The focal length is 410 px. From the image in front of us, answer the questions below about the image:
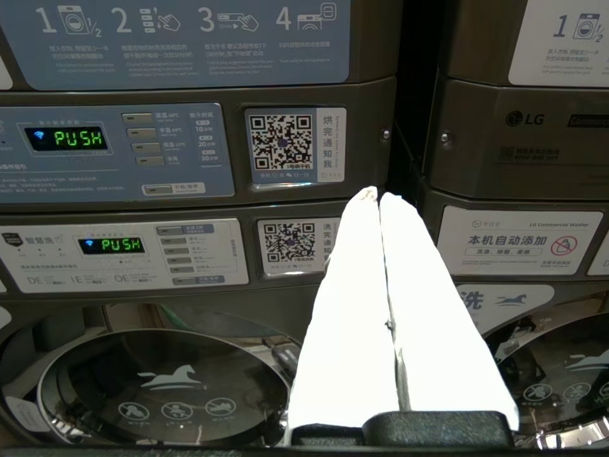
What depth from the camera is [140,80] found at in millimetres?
387

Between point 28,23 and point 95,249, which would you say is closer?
point 28,23

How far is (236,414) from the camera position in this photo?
0.769 m

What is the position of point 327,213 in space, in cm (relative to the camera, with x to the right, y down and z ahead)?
(2.7, -1.8, 49.1)

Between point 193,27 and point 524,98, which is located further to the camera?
point 524,98

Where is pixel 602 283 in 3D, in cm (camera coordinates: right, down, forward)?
(41.3, 7.6, 54.1)

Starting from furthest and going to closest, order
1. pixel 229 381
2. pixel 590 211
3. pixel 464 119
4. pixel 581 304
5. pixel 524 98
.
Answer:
1. pixel 229 381
2. pixel 581 304
3. pixel 590 211
4. pixel 464 119
5. pixel 524 98

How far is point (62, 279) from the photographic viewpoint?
53.8cm

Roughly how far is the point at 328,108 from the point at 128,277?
0.323 meters

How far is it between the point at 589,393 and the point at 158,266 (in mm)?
797

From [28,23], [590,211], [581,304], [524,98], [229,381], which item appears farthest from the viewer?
[229,381]

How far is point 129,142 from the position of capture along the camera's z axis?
42.3 cm

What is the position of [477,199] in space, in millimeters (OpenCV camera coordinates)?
(203, -34, 473)

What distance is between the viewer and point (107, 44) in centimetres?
36.8

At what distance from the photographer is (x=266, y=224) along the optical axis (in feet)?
1.634

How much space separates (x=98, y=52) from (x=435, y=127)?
13.11 inches

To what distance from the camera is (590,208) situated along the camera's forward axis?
0.467 m

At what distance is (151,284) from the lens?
1.779 feet

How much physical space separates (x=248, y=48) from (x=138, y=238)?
9.96 inches

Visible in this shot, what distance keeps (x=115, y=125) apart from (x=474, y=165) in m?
0.367

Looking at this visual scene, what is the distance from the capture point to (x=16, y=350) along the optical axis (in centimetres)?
67.2

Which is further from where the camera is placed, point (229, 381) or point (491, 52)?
point (229, 381)

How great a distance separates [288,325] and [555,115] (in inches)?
16.93
